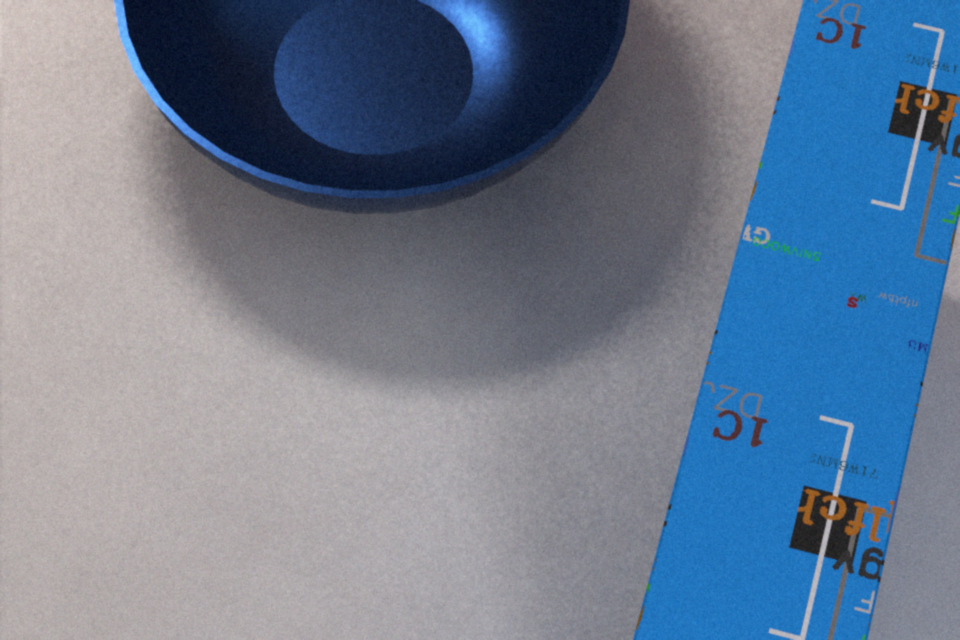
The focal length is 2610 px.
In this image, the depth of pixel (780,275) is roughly 71.9 cm.
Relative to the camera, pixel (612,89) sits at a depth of 98.5 cm.
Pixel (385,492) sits 89.7 cm from the camera.
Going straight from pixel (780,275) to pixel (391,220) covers 26.2 cm.
